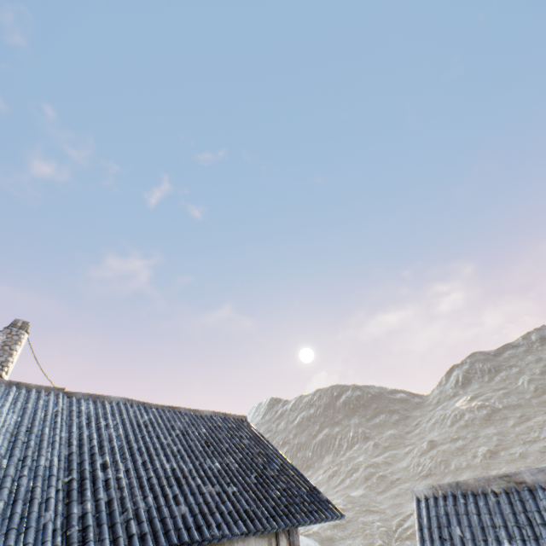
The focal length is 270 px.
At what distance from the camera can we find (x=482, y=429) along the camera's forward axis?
55.4 m

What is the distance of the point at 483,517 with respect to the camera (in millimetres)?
4965

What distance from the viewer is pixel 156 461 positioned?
5641mm

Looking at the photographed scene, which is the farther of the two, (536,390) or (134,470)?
(536,390)

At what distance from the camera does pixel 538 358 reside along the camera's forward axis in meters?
77.9

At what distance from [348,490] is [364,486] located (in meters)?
3.77

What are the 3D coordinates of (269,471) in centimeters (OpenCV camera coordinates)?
(-10, 512, 705)

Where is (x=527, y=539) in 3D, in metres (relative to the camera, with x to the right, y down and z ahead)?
(4.08, 4.27, 4.37)

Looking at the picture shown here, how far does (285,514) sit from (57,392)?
605 cm

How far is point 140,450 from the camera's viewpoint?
19.2ft

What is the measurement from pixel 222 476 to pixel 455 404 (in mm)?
90596

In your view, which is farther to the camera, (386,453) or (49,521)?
(386,453)

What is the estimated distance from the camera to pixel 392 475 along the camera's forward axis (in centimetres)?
5150

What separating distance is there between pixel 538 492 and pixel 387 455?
236 ft

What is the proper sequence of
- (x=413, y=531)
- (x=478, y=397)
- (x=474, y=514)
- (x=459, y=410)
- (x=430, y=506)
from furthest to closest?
1. (x=478, y=397)
2. (x=459, y=410)
3. (x=413, y=531)
4. (x=430, y=506)
5. (x=474, y=514)

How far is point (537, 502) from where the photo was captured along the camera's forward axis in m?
4.66

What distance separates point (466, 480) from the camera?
18.2ft

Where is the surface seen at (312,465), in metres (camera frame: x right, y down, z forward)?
(11.22, 54.39, 77.19)

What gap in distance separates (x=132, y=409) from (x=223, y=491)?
3486 millimetres

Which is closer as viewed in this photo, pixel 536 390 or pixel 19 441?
pixel 19 441

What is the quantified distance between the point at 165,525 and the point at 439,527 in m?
5.06

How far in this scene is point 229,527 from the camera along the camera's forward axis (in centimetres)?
471

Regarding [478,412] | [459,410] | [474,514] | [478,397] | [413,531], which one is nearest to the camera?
[474,514]
